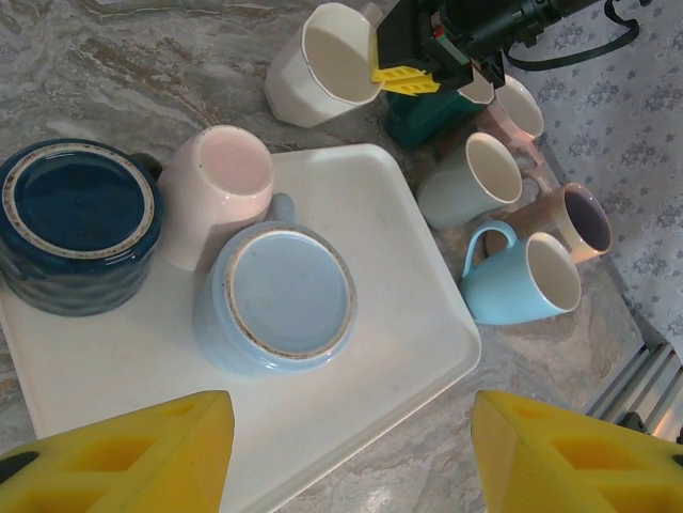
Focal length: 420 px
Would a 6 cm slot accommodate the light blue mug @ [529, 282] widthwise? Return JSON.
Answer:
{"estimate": false}
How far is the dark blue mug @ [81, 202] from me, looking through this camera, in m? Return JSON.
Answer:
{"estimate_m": 0.23}
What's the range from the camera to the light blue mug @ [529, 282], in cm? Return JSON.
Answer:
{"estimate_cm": 39}
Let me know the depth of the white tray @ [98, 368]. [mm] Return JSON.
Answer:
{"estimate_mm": 273}
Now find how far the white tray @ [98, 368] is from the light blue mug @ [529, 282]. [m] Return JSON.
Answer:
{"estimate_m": 0.36}
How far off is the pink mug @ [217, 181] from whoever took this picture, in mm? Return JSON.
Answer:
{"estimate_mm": 253}
